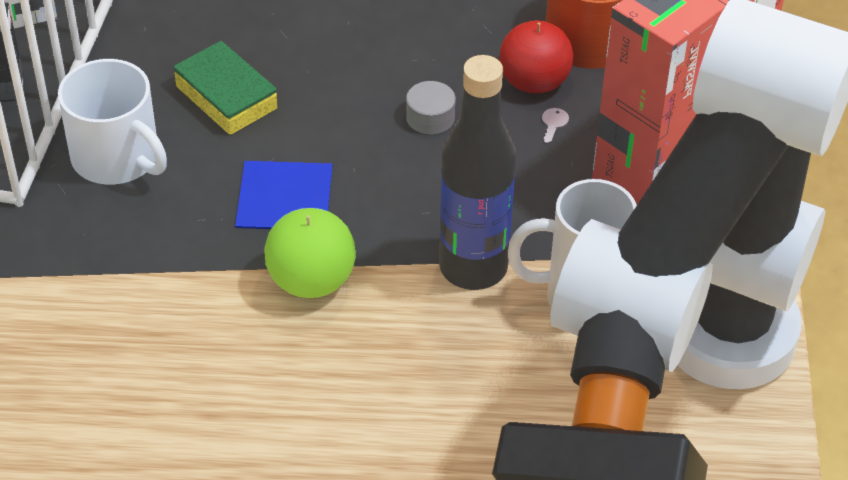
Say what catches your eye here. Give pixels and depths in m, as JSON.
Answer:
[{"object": "key", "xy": [554, 122], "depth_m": 1.676}, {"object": "tile", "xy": [280, 191], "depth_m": 1.615}]

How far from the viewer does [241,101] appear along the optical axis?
165.6 centimetres

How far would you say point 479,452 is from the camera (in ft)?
4.706

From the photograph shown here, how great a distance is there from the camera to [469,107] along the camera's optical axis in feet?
4.618

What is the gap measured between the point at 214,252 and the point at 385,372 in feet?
0.651

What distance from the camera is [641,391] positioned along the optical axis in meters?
1.275

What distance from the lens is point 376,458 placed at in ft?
4.689

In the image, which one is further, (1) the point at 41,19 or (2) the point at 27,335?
(1) the point at 41,19

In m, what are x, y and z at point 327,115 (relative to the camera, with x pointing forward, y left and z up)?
(1.683, 0.090, 0.116)

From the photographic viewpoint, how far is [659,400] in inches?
57.88

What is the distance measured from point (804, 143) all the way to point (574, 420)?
25.1cm

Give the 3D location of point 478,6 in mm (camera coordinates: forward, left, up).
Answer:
(1787, -54, 231)

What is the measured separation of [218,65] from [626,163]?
1.319ft

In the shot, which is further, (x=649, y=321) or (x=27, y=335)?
(x=27, y=335)

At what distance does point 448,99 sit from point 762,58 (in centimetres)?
49.2

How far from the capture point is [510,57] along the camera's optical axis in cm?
167.0

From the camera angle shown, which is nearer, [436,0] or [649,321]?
[649,321]

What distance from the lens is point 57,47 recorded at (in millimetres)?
1640
